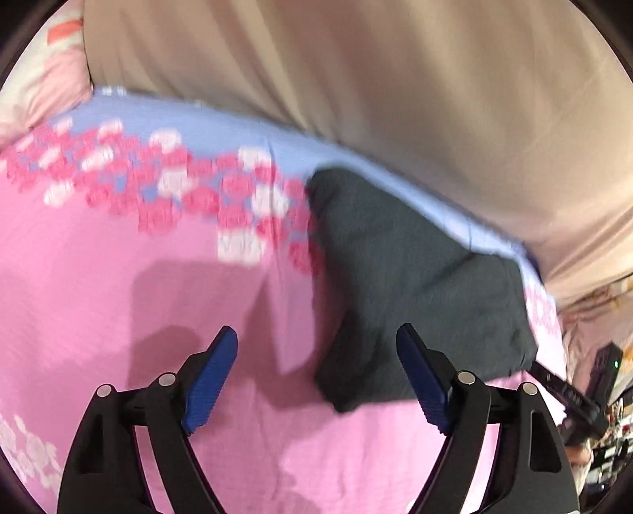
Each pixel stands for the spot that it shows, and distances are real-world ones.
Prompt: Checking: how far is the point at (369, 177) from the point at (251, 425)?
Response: about 287 millimeters

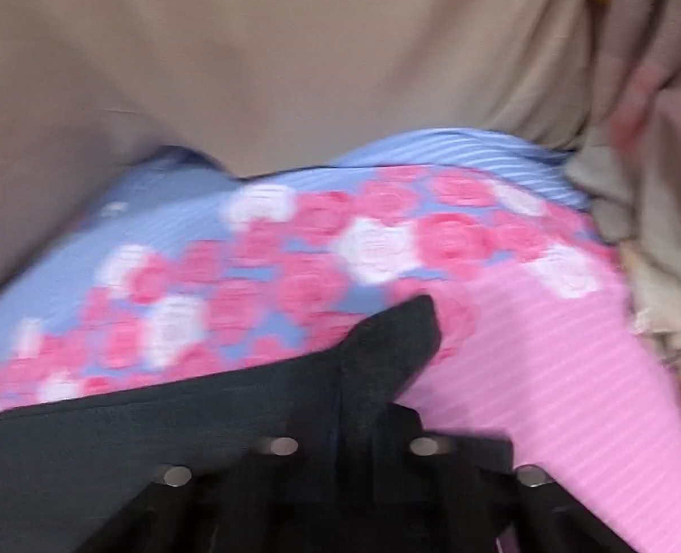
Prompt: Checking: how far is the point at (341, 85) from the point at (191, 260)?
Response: about 118 millimeters

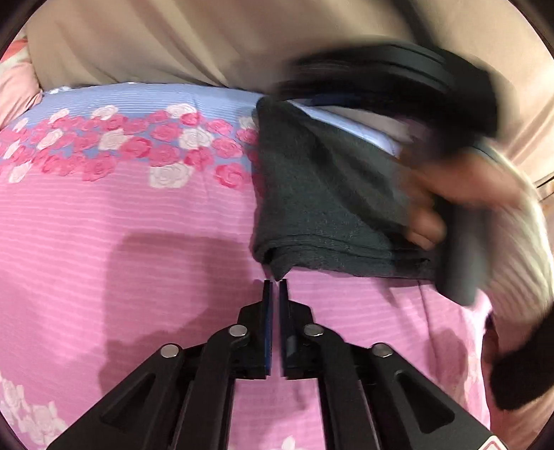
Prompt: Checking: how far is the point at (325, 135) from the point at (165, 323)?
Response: about 227 millimeters

